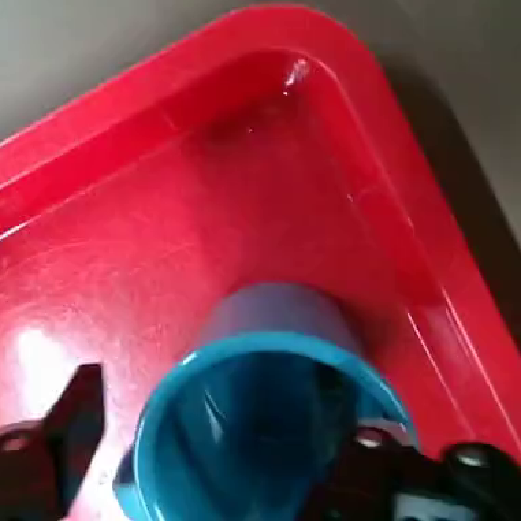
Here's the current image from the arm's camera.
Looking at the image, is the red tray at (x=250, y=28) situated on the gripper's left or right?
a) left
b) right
b) right
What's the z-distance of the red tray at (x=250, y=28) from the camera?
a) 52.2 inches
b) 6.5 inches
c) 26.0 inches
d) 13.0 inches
b) 6.5 inches
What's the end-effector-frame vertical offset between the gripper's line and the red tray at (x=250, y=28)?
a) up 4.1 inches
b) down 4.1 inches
a) up 4.1 inches
